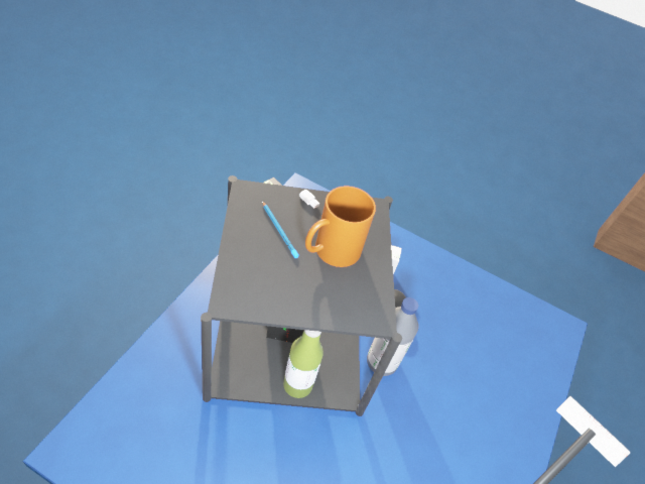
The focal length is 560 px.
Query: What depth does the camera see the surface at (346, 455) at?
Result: The camera is 1.073 m from the surface at (346, 455).
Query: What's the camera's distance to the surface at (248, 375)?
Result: About 1.138 m from the camera.
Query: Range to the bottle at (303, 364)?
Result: 1.017 m from the camera.
